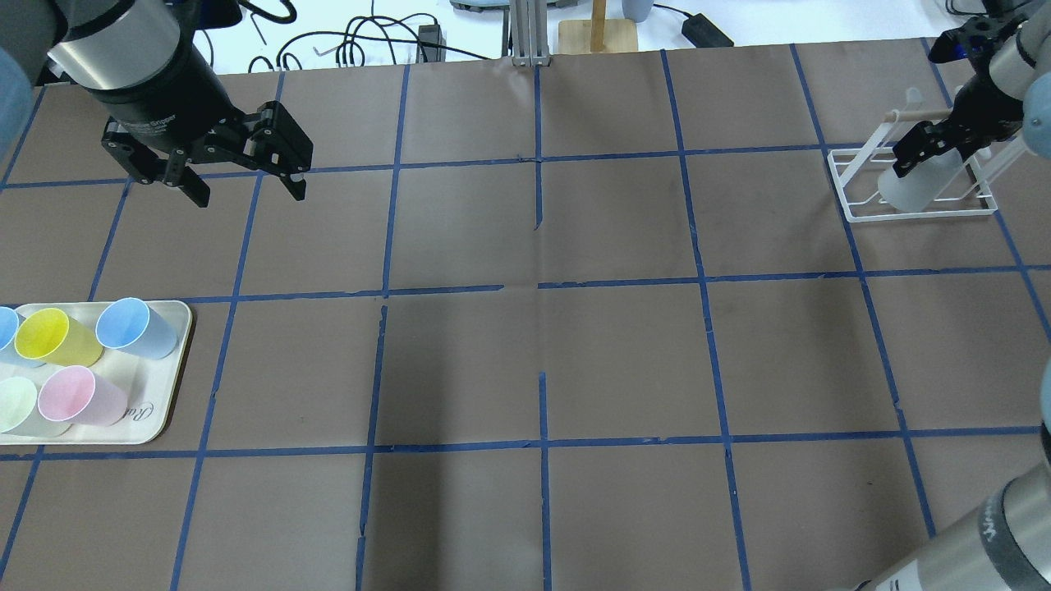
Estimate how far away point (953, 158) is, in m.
0.753
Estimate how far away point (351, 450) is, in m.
0.797
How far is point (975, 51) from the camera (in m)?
0.635
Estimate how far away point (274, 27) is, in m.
1.273
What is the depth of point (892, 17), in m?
1.170
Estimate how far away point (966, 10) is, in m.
1.148
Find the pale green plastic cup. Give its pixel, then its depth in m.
(19, 407), 0.801 m
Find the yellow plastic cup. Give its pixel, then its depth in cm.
(47, 333), 84.3 cm
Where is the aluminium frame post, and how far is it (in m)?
(529, 18), 0.972 m
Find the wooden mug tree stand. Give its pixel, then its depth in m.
(598, 34), 1.142 m
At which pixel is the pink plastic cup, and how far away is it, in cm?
(75, 395), 81.0 cm
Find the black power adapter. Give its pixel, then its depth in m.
(699, 29), 1.164 m
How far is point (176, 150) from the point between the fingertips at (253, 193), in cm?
9.4
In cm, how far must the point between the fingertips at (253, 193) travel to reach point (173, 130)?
13.6
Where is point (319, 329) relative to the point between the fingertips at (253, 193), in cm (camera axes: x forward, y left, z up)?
33.6, 6.0, -14.8
